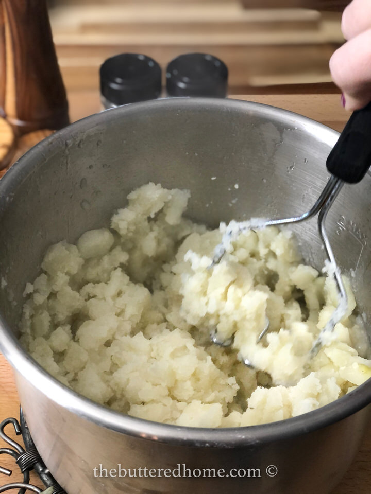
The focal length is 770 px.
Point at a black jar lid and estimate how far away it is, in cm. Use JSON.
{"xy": [197, 76], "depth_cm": 55.7}
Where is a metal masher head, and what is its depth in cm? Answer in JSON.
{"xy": [334, 268], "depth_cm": 42.5}
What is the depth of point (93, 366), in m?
0.402
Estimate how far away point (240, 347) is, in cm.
42.5
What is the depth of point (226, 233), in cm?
45.2
